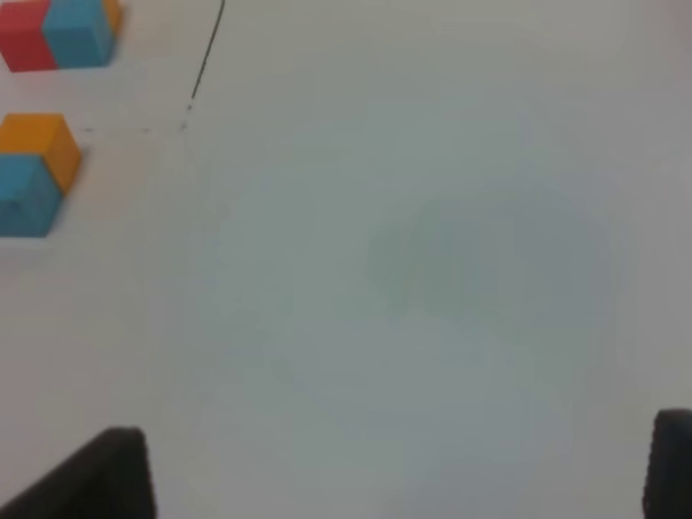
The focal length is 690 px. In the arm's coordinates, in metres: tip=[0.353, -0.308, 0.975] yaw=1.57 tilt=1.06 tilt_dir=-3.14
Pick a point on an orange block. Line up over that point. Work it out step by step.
Orange block: pixel (37, 137)
Going straight down, the gripper lands: below the picture
Offset right in the picture ~ -0.198 m
Offset up in the picture ~ 0.272 m
Picture right, in the arm's axes = (cos(yaw), sin(yaw)) = (cos(1.57), sin(1.57)) = (0.001, 1.000)
Picture up, in the arm's axes = (-sin(yaw), cos(yaw)) = (-1.000, 0.001)
Move = offset right * picture right + offset up * picture up = -0.198 * (0.001, 1.000) + 0.272 * (-1.000, 0.001) = (-0.272, -0.198) m
Target = tip + move = (0.353, -0.308) + (-0.272, -0.198) = (0.081, -0.506) m
Length of the move = sqrt((-0.272)**2 + (-0.198)**2) = 0.336 m
Already lined up (within 0.02 m)? 0.336 >= 0.02, so no
